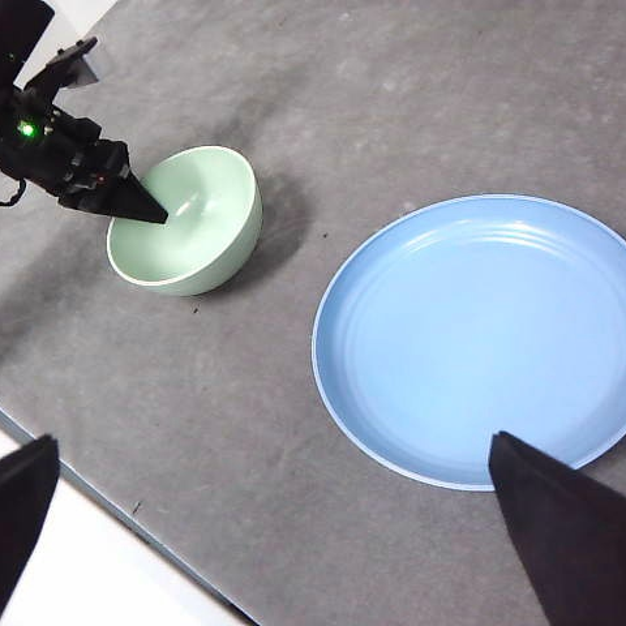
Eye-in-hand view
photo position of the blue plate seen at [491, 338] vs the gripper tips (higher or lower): higher
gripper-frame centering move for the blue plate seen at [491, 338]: 13.5 cm to the right, 7.7 cm down
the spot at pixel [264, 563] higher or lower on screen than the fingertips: lower
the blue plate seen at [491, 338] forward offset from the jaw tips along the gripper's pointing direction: 23.3 cm
